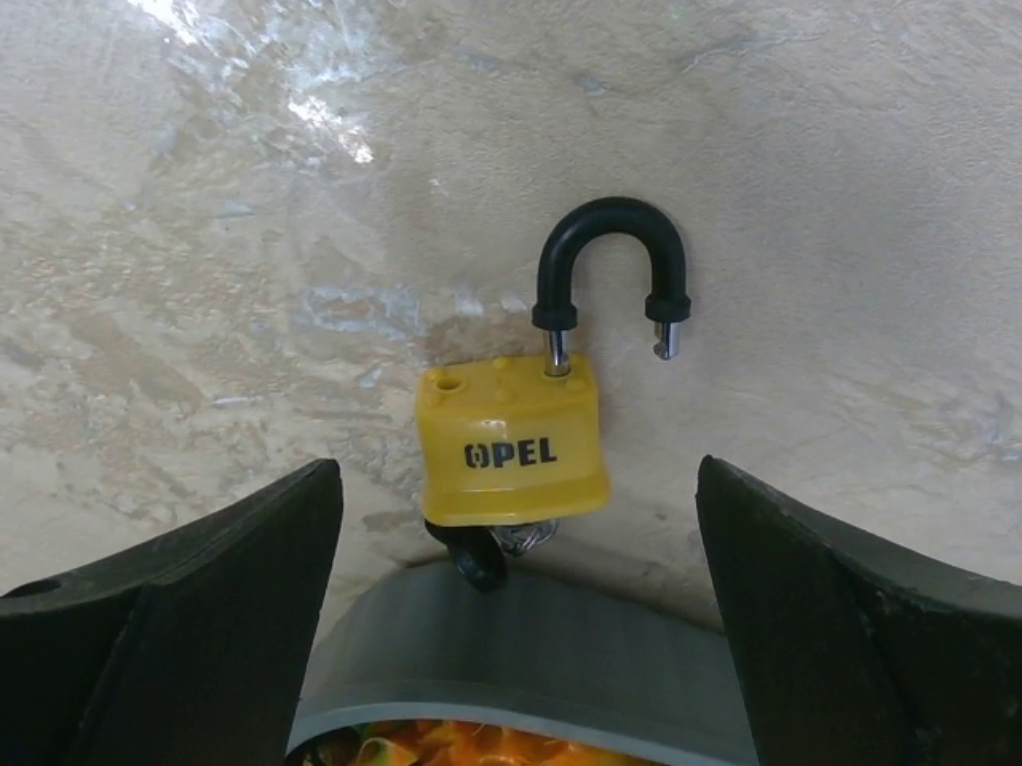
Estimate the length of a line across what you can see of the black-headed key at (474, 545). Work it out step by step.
Physical span ~ 1.5 cm
Opposite edges: (451, 563), (491, 533)
Span in the image = sqrt((491 - 451)**2 + (563 - 533)**2) = 50 px
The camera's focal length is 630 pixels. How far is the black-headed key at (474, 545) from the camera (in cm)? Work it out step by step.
Distance from the camera = focal length * physical span / span in the image = 630 * 1.5 / 50 = 18.9 cm
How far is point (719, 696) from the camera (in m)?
0.19
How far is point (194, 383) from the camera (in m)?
0.18
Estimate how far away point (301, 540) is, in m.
0.12
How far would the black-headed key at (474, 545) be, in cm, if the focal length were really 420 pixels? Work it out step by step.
Distance from the camera = focal length * physical span / span in the image = 420 * 1.5 / 50 = 12.6 cm
